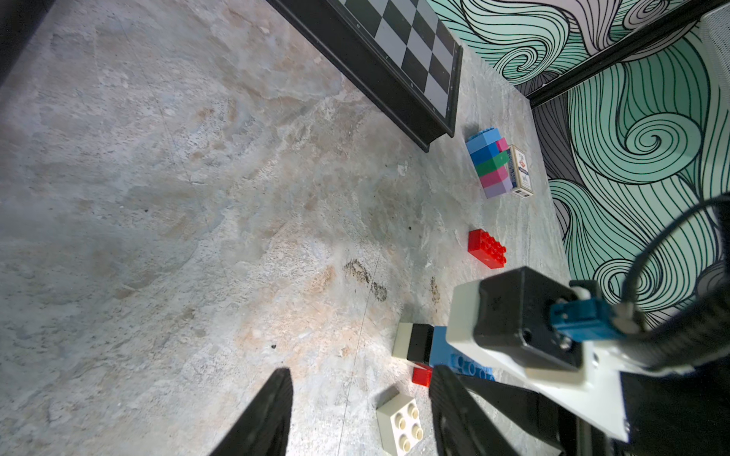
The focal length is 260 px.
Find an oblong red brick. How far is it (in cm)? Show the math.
Location: (487, 249)
Edge pixels: (468, 234), (505, 263)
Size in the image = √((505 − 468)² + (263 − 234)²) = 47 px
Real size ≈ 6.9 cm
Depth = focal length × real size / size in the image = 260 × 6.9 / 47 = 38.2 cm
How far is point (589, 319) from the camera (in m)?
0.099
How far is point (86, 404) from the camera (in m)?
0.128
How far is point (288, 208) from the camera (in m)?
0.215
